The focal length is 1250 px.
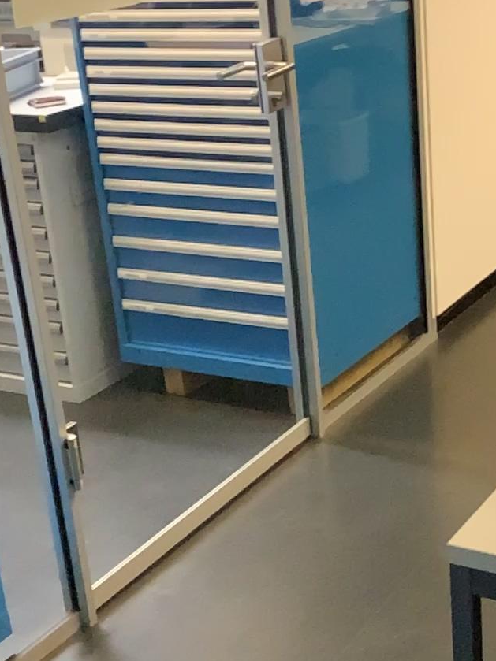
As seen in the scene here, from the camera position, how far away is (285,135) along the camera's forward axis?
3.27 m

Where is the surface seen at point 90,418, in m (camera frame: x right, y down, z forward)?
(-0.47, 0.27, 3.81)

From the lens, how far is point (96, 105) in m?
3.73

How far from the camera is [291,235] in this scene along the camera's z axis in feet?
11.1

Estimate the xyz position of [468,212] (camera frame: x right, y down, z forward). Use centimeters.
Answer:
(76, -41, 429)

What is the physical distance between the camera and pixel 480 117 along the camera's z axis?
4.29m

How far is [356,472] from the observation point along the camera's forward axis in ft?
10.9

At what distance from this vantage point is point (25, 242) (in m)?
3.83

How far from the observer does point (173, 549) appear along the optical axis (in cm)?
301

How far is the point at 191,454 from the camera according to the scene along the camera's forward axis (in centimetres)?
351

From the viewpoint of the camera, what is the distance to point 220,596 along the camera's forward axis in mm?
2805
